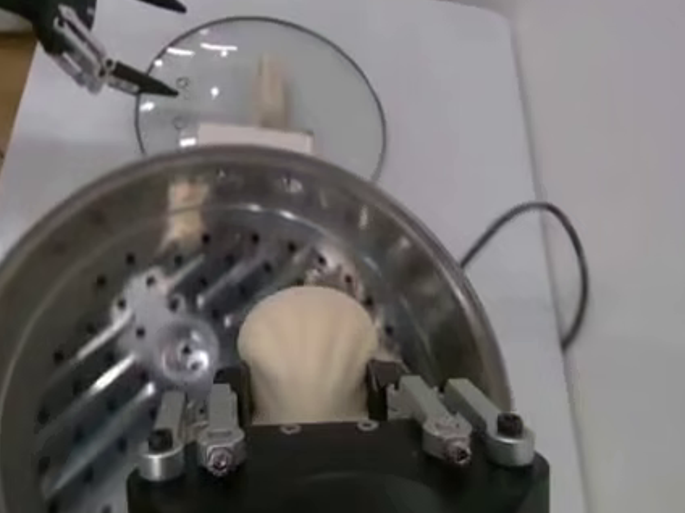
**Question:** in the picture how much farther away the spot at (669, 326) is than the spot at (142, 273)
**Answer:** About 11.8 centimeters further away.

**Question:** dist the spot at (142, 273) to the spot at (167, 349)?
**Answer:** Best guess: 5.5 centimeters.

**Question:** Tell which is farther away: the spot at (167, 349) or the spot at (482, 152).
**Answer:** The spot at (482, 152) is more distant.

**Question:** Determine whether the spot at (516, 375) or the spot at (55, 16) is closer to the camera.
**Answer:** The spot at (55, 16) sits closer.

